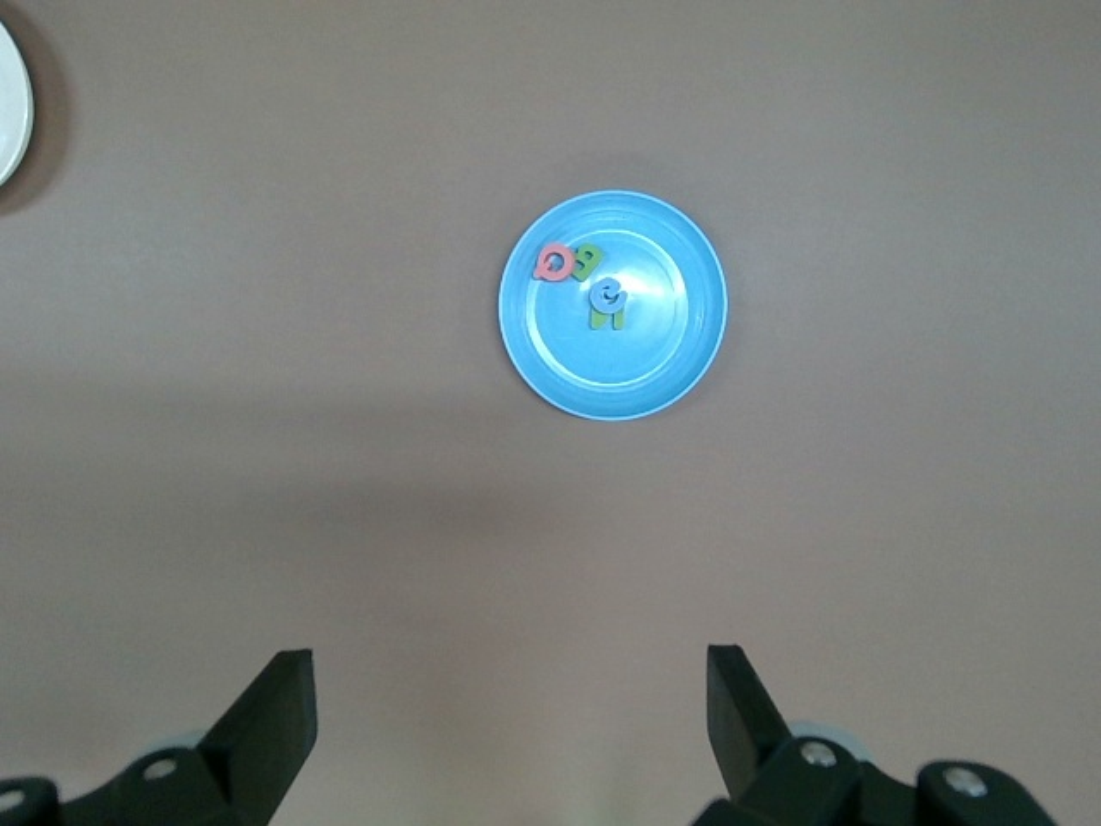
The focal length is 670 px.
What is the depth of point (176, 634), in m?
0.652
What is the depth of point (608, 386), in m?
0.598
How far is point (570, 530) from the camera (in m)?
0.627
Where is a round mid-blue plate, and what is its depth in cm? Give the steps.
Pixel: (613, 284)
Edge pixels: (613, 191), (613, 419)
Apparent size = 419 - 191 = 228 px
Physical size: about 19.6 cm
Depth = focal length * physical size / apparent size = 670 * 19.6 / 228 = 57.6 cm
